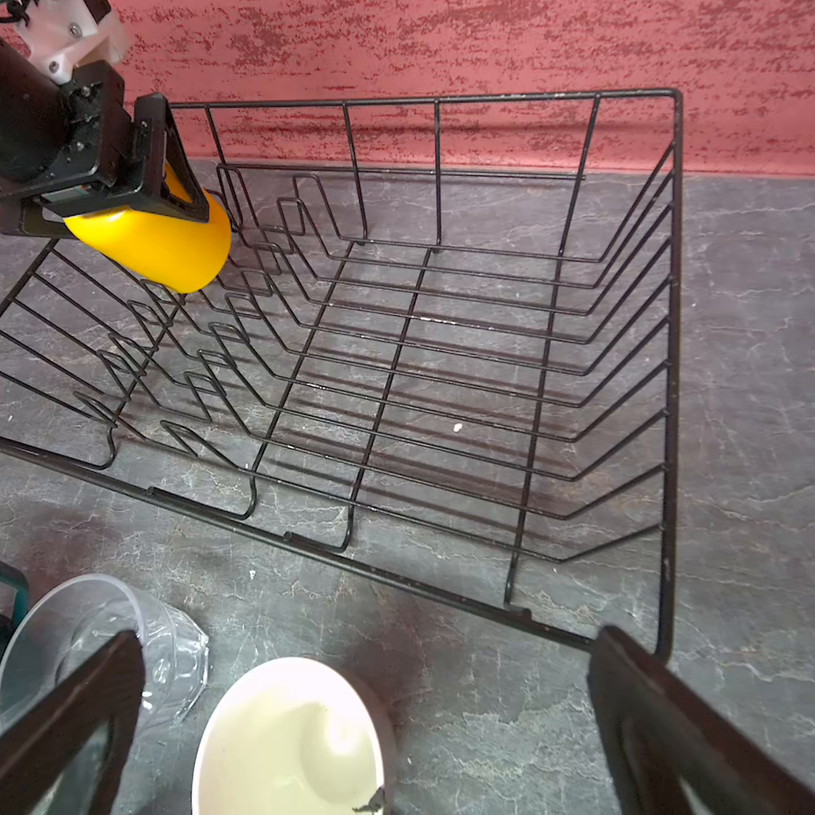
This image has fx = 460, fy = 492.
Input: Cropping away the upper part of the picture bit by bit, which of the yellow mug at (155, 243) or the grey mug at (286, 734) is the last to remain?
Output: The grey mug
Input: Which side of the grey mug at (286, 734), right or left as the camera sees it, would you poke so that it slides closer to the yellow mug at (155, 243)?
Output: Right
Input: If a robot asked for the item further left, in the camera's view, chose wrongly, which did it take, the grey mug at (286, 734) or the yellow mug at (155, 243)?
Output: The grey mug
